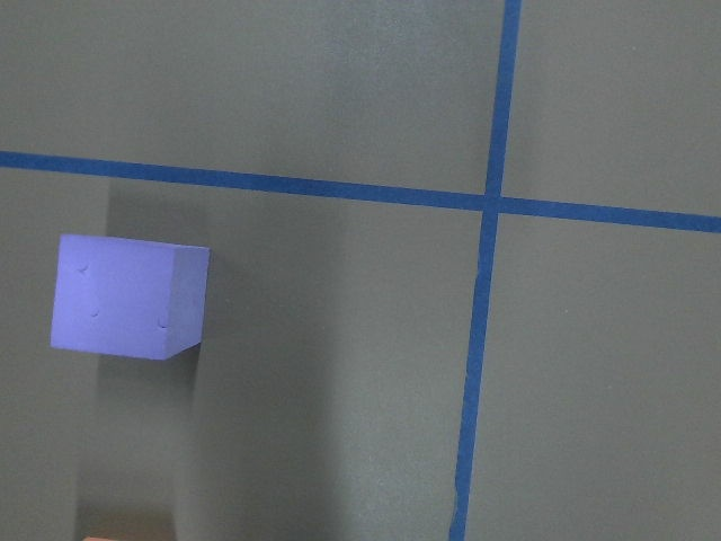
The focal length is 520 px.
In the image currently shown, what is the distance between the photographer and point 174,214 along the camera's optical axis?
1.077ft

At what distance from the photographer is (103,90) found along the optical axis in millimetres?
327

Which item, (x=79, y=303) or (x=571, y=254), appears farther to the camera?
(x=571, y=254)

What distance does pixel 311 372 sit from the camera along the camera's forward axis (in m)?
0.329

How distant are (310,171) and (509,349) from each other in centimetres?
16.8

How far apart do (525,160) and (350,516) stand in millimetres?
250

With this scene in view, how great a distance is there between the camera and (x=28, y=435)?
1.095ft

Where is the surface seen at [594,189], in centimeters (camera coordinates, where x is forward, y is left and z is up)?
(32.3, -14.5, 4.9)

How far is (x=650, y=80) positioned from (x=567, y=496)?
0.265 m

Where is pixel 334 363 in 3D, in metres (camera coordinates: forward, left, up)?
(0.329, 0.017, -0.060)

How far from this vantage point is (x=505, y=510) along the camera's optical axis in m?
0.329

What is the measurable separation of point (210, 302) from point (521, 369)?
201mm

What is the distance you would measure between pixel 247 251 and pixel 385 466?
162 mm

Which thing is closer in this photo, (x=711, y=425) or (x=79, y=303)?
(x=79, y=303)

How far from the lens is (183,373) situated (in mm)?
331

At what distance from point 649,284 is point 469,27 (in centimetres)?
19.5

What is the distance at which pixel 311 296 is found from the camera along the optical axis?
32.8cm

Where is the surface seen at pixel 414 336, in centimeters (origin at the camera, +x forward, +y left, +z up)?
(32.7, -3.4, -4.3)

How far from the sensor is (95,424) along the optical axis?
33.3 cm

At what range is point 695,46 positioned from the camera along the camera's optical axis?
1.046ft
